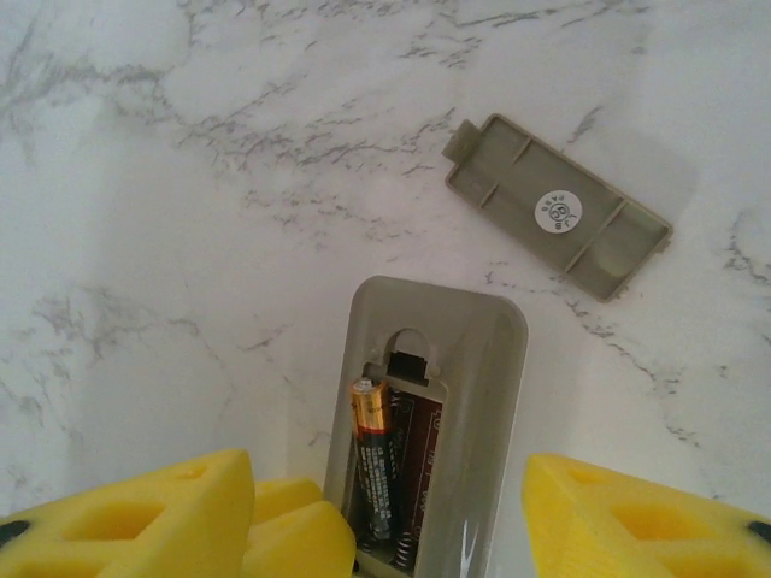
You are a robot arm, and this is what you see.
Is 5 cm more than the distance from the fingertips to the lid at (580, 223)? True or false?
False.
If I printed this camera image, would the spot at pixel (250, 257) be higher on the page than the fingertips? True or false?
True.
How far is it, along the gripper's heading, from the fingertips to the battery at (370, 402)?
Estimated 26 mm.
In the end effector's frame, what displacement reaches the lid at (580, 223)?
It's 48 mm to the right, 38 mm up and 45 mm forward.
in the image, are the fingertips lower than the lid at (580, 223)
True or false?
True.
